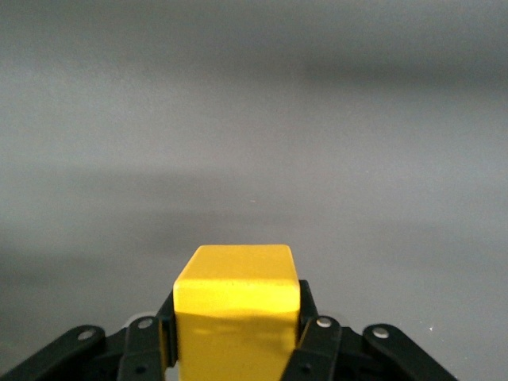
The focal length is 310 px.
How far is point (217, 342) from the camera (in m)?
0.121
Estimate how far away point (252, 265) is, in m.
0.136
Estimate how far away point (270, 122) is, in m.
0.374
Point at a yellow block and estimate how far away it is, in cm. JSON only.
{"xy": [236, 293], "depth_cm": 11.7}
